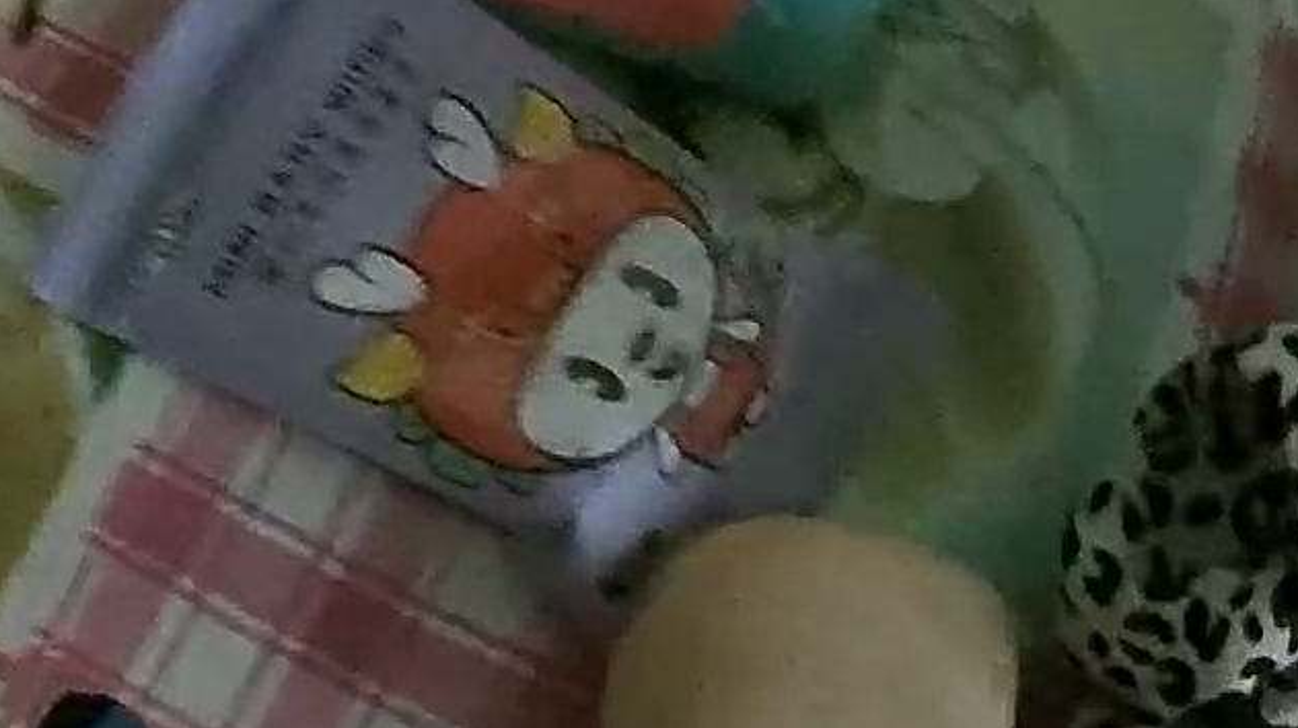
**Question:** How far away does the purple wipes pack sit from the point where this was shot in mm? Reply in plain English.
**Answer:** Judging by eye, the purple wipes pack is 145 millimetres from the camera.

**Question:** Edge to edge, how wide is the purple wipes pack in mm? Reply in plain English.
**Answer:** To fit around the purple wipes pack, the fingers should spread 53 millimetres.

